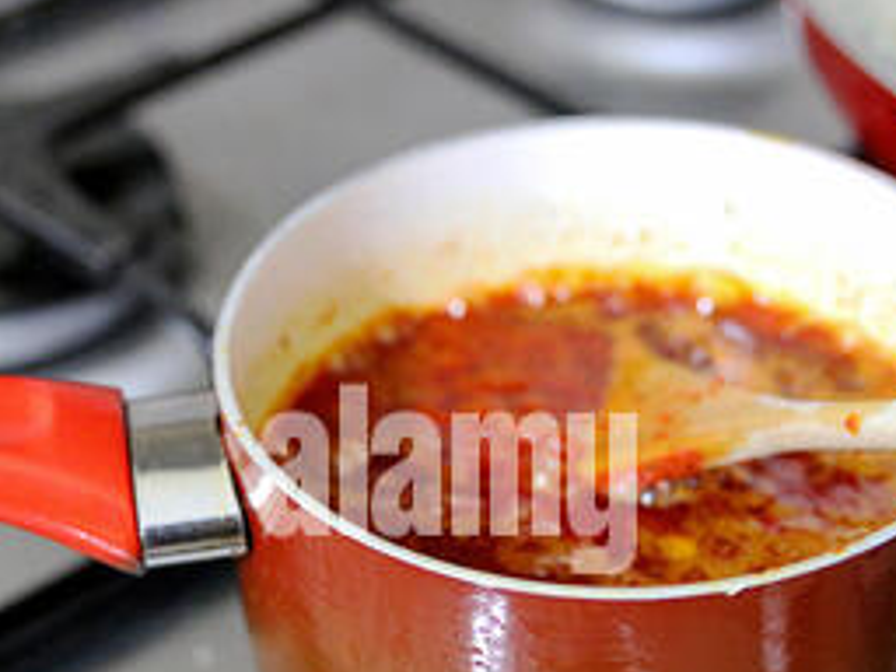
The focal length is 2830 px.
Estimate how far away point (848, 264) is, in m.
0.593
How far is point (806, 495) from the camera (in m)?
0.553
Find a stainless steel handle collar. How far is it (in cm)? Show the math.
Position in the image: (183, 481)
Opposite edges: (166, 397), (197, 558)
Size in pixels = √((197 − 166)² + (558 − 397)²) = 164 px
Real size ≈ 3.0 cm
Distance = focal length × real size / size in pixels = 2830 × 3.0 / 164 = 51.8 cm
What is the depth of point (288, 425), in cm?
57.7
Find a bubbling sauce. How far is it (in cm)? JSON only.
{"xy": [579, 379], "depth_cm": 59.5}
